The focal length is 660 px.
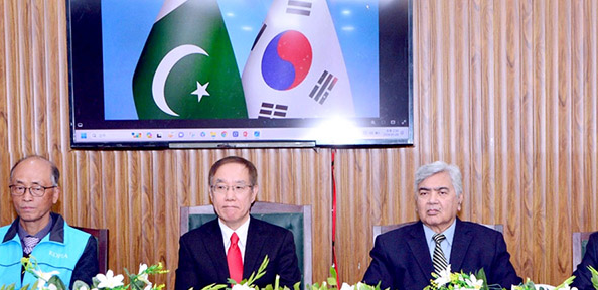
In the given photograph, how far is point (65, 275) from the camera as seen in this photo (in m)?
2.73

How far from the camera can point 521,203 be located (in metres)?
3.43

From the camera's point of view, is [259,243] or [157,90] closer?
[259,243]

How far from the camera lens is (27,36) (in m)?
3.48

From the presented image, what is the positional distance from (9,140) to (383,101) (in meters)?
1.96

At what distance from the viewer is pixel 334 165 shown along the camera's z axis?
3475mm

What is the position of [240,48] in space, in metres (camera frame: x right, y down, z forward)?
(-0.31, -0.50, 3.44)

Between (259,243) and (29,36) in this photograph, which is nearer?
(259,243)

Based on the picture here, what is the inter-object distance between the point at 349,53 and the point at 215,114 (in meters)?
0.77

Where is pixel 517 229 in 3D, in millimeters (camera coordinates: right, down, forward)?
(1167, 449, 3441)

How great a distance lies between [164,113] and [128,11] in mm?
553

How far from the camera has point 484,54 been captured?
3.40m

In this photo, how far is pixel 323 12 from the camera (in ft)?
11.2

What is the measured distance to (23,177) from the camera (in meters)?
2.87

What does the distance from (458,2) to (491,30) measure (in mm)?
229

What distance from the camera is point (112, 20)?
11.3 ft

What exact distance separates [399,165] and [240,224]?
3.45 feet

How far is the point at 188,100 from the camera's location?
11.3 ft

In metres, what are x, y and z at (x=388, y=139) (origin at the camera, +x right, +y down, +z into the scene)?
(0.47, -0.03, 3.42)

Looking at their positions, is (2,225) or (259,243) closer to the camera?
(259,243)

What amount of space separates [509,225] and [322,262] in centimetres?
102
